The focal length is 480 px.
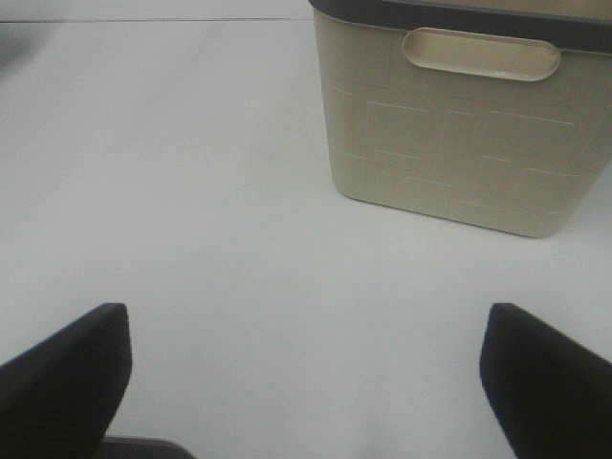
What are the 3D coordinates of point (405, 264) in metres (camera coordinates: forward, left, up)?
(0.421, -0.088, -0.046)

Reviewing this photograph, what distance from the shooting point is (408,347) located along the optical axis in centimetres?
37.1

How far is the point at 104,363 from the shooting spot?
4.14 inches

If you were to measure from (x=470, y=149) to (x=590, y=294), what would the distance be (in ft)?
0.524

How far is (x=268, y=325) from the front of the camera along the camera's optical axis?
1.276 feet

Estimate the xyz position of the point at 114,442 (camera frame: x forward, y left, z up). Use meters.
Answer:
(0.325, 0.129, -0.155)

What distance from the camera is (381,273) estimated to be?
0.416 meters

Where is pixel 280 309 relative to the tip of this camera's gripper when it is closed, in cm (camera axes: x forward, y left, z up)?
(27.8, 2.1, -4.9)

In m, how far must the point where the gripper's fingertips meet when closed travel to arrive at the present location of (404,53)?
0.241

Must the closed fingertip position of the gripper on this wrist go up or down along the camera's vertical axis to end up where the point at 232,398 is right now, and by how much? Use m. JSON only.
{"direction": "down", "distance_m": 0.105}

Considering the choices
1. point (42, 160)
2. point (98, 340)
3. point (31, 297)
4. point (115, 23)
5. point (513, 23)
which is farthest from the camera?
point (115, 23)

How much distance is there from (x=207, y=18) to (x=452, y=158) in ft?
1.657

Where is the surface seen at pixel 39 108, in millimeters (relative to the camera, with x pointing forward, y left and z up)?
(595, 328, 128)

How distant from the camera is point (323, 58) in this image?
34.5 centimetres

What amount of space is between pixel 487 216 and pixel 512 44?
175mm

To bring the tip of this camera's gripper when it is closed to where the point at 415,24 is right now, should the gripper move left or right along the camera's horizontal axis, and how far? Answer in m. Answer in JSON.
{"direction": "right", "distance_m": 0.067}

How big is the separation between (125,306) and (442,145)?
11.45 inches

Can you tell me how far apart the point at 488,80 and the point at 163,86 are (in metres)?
0.435

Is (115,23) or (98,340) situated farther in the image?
(115,23)

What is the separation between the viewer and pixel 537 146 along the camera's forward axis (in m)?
0.342

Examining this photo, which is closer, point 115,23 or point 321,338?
point 321,338

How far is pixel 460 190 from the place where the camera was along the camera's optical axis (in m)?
0.405

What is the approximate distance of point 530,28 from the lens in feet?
0.898

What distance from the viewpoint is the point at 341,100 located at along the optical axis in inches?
14.33

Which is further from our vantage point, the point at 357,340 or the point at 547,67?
the point at 357,340

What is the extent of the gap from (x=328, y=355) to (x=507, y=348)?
27.5cm

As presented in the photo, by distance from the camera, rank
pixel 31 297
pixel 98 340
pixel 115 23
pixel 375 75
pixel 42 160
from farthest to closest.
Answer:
pixel 115 23 → pixel 42 160 → pixel 31 297 → pixel 375 75 → pixel 98 340
